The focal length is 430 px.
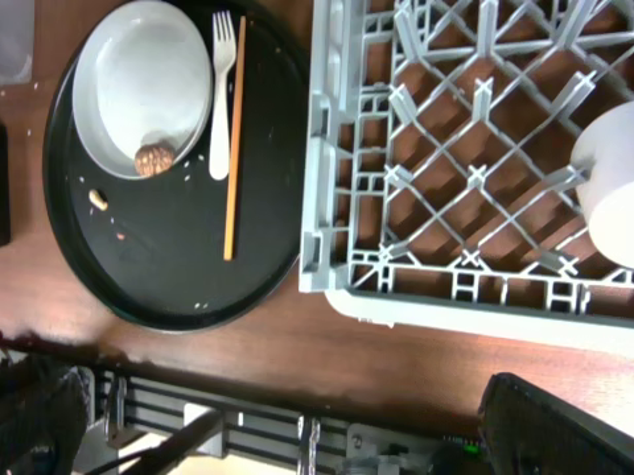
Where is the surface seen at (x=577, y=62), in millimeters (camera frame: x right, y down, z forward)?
(190, -128, 326)

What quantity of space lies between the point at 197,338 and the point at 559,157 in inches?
14.81

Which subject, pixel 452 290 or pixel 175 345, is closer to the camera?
pixel 452 290

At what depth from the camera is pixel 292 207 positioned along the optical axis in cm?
41.3

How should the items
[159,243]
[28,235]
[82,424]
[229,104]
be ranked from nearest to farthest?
[82,424] → [229,104] → [159,243] → [28,235]

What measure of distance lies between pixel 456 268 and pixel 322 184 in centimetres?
13.0

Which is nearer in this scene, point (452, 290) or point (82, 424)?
point (82, 424)

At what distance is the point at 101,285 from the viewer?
48.8 cm

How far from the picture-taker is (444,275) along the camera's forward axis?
14.35 inches

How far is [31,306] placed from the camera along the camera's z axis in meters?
0.546

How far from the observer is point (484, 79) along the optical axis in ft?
1.143

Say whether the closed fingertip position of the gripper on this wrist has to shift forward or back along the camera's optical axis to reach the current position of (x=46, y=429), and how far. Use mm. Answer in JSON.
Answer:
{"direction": "back", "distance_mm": 18}

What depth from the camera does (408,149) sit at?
369 mm

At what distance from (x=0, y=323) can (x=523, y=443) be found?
2.265ft

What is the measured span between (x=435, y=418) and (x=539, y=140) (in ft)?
0.803

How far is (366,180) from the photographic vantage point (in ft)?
1.242

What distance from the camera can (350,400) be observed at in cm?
40.5

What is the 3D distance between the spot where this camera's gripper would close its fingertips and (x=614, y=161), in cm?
24.0

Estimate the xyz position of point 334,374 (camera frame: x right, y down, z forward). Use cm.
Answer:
(1.6, 12.9, 40.8)

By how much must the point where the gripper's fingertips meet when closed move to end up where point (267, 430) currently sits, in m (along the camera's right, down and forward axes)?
(-0.041, 0.154, 0.321)

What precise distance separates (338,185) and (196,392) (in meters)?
0.265

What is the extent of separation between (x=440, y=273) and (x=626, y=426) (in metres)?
0.172

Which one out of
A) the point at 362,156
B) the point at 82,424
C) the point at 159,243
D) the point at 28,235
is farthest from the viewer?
the point at 28,235

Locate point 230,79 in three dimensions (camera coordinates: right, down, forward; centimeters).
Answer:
(-8.8, -15.9, 42.6)

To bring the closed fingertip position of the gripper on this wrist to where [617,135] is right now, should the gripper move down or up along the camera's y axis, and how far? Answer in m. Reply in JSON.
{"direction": "up", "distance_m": 0.093}

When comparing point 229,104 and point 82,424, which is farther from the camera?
point 229,104

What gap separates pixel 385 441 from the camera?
365 mm
